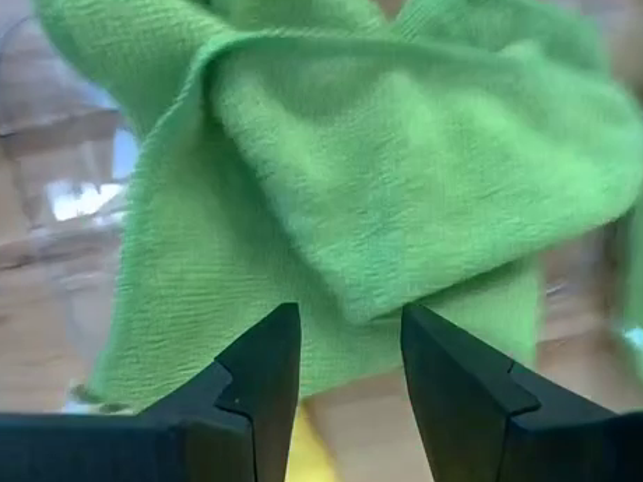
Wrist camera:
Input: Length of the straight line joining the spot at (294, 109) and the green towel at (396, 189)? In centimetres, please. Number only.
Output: 3.6
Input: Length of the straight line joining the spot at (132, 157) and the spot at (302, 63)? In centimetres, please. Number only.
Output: 8.6
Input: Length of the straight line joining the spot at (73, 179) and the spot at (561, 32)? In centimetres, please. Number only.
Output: 18.6
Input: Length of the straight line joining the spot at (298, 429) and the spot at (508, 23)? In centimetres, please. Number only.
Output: 18.3
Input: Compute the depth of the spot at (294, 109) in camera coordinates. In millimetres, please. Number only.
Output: 126
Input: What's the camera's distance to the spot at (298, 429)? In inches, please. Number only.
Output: 8.0
